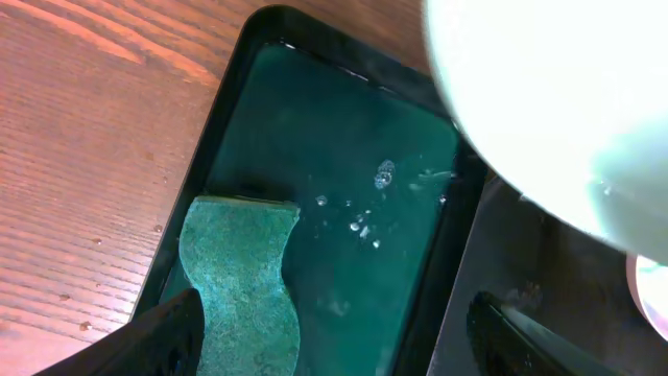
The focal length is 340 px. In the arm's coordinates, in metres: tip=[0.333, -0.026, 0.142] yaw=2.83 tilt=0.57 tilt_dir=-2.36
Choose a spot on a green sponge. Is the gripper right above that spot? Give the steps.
Green sponge: at (235, 233)
Going straight down, the gripper lands at: (279, 249)
Offset right in the picture ≈ -0.026 m
Offset up in the picture ≈ 0.010 m
Picture right, in the arm's axes = (cos(yaw), sin(yaw)) = (cos(2.83), sin(2.83)) = (-0.952, 0.307)
Picture up, in the arm's axes = (-sin(yaw), cos(yaw)) = (-0.307, -0.952)
Move = offset right × picture right + offset up × picture up = -0.026 × (-0.952, 0.307) + 0.010 × (-0.307, -0.952) = (0.022, -0.018) m
Target = tip + move = (0.333, -0.026) + (0.022, -0.018) = (0.355, -0.044) m
Distance to move = √(0.022² + (-0.018)²) = 0.028 m
Lined up (within 0.02 m)? 0.028 ≥ 0.02, so no
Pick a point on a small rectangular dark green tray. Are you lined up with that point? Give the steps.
Small rectangular dark green tray: at (293, 48)
Going straight down, the gripper lands at: (279, 249)
Offset right in the picture ≈ 0.012 m
Offset up in the picture ≈ 0.140 m
Picture right, in the arm's axes = (cos(yaw), sin(yaw)) = (cos(2.83), sin(2.83)) = (-0.952, 0.307)
Picture up, in the arm's axes = (-sin(yaw), cos(yaw)) = (-0.307, -0.952)
Move = offset right × picture right + offset up × picture up = 0.012 × (-0.952, 0.307) + 0.140 × (-0.307, -0.952) = (-0.054, -0.130) m
Target = tip + move = (0.333, -0.026) + (-0.054, -0.130) = (0.279, -0.156) m
Distance to move = √((-0.054)² + (-0.130)²) = 0.141 m
Lined up (within 0.02 m)? 0.141 ≥ 0.02, so no
